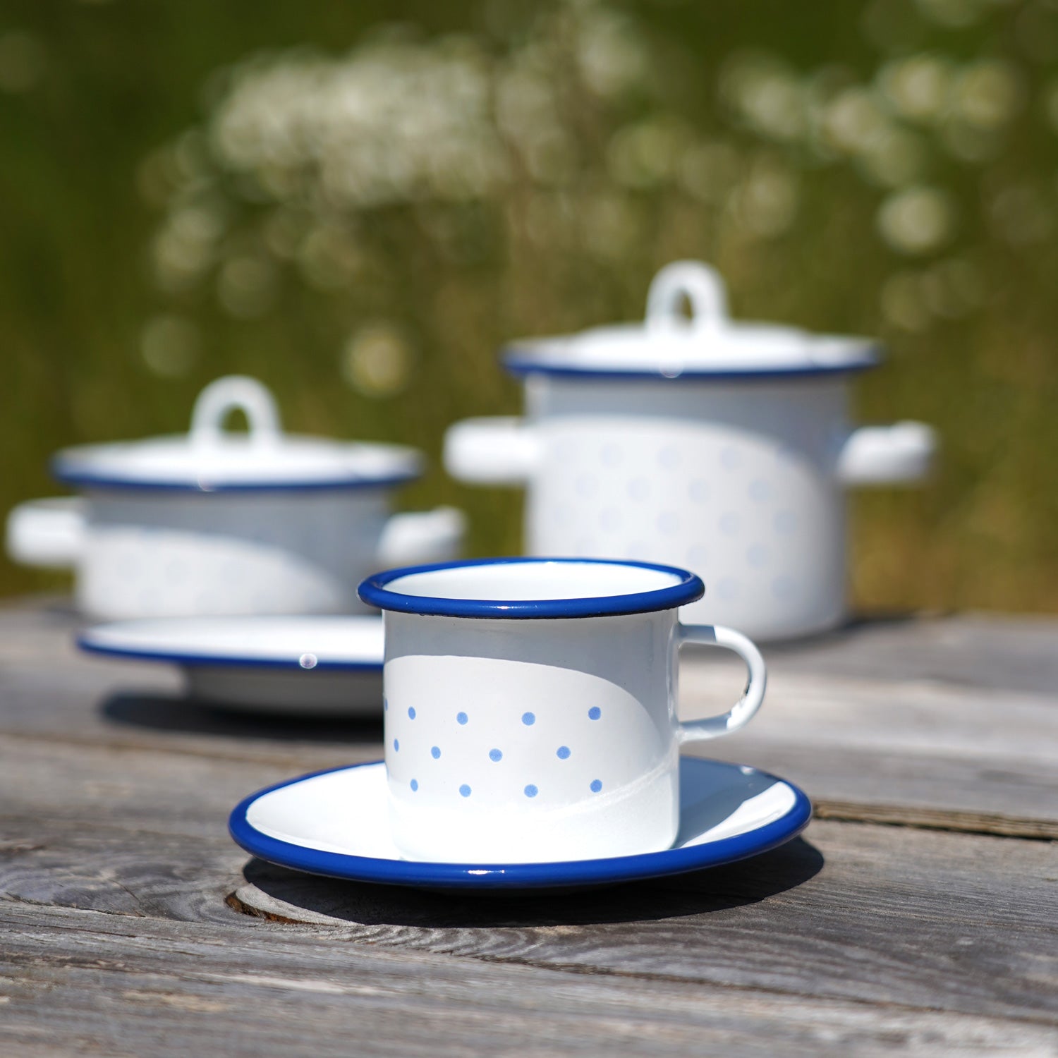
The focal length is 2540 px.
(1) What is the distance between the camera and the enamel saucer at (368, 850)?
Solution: 454mm or so.
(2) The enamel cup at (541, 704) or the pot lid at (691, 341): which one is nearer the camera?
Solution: The enamel cup is in front.
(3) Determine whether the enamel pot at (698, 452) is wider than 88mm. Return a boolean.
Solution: True
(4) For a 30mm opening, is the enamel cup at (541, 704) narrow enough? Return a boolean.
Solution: False
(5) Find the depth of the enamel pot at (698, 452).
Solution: It's about 669mm away.
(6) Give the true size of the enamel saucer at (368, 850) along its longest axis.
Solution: It measures roughly 103mm.
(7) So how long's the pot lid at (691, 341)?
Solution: 99mm.
